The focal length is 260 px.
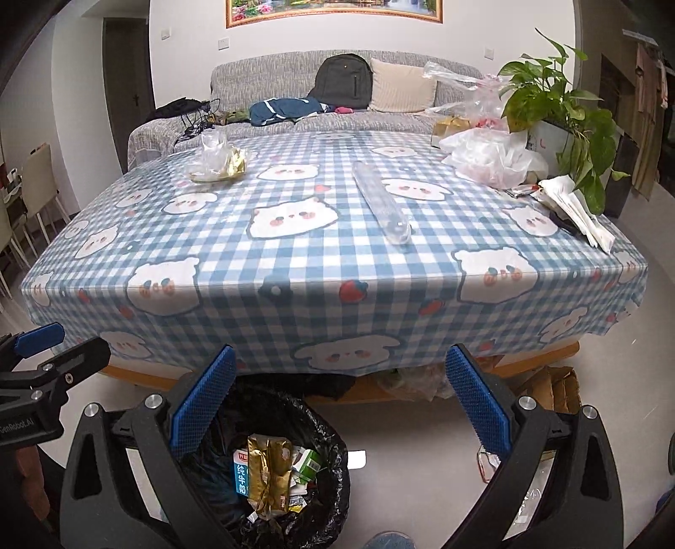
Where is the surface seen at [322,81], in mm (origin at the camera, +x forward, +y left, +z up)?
(1265, 130, 1182)

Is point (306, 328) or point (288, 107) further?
point (288, 107)

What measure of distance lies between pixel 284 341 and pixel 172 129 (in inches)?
54.41

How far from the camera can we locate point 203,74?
1.299 meters

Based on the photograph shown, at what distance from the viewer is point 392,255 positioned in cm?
23.9

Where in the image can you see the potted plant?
[561, 110]

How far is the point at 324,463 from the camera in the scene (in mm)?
298

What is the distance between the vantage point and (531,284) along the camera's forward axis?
22.9cm

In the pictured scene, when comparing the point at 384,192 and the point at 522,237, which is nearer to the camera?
the point at 522,237

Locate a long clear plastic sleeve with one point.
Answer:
[382,202]

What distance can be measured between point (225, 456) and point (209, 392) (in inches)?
18.27

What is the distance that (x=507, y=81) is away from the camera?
35.5 cm

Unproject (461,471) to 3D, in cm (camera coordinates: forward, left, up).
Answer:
(42.4, -26.9, -44.9)

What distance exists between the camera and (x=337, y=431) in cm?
51.1

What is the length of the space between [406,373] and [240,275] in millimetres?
293

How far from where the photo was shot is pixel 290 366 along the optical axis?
308 mm

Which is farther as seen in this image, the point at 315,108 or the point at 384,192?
the point at 315,108

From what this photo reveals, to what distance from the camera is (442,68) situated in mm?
379

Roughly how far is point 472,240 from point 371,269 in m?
0.128
